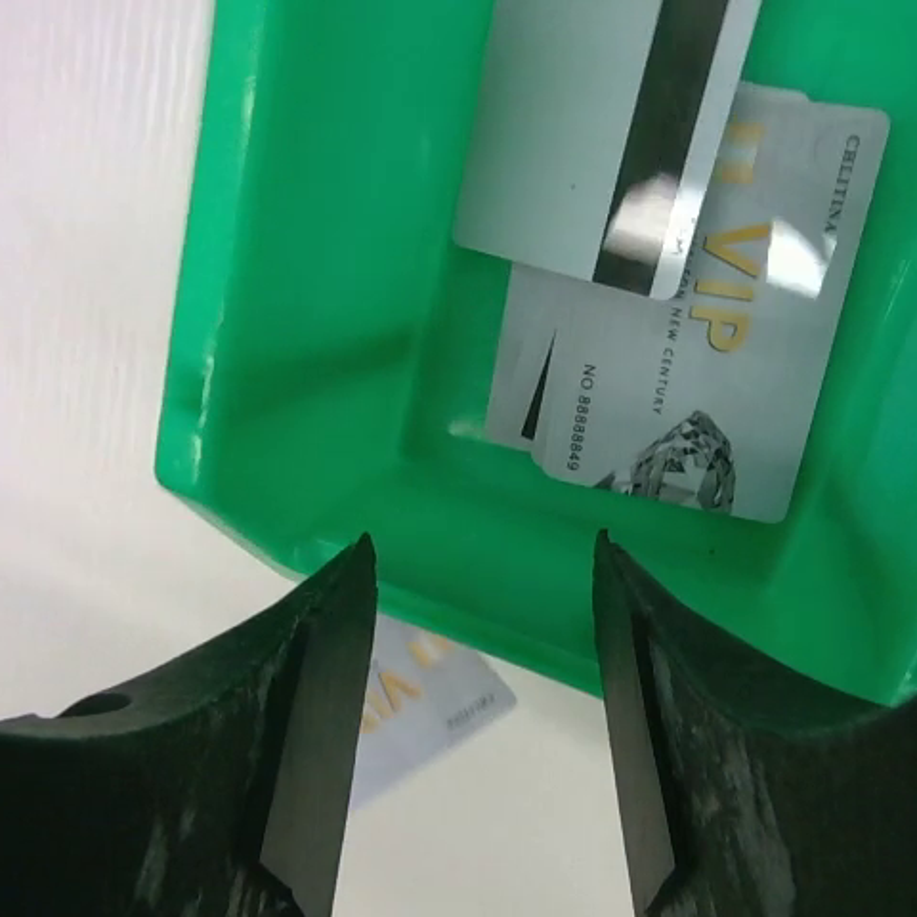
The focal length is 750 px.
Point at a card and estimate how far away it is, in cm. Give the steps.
Position in the image: (608, 94)
Endpoints: (482, 91), (715, 151)
Size in the image = sqrt((715 - 482)**2 + (151 - 91)**2) = 241 px
Physical size ~ 5.2 cm
Depth = focal length * physical size / size in the image = 750 * 5.2 / 241 = 16.2 cm
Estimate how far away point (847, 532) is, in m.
0.147
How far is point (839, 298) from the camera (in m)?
0.154
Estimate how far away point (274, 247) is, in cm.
12.6
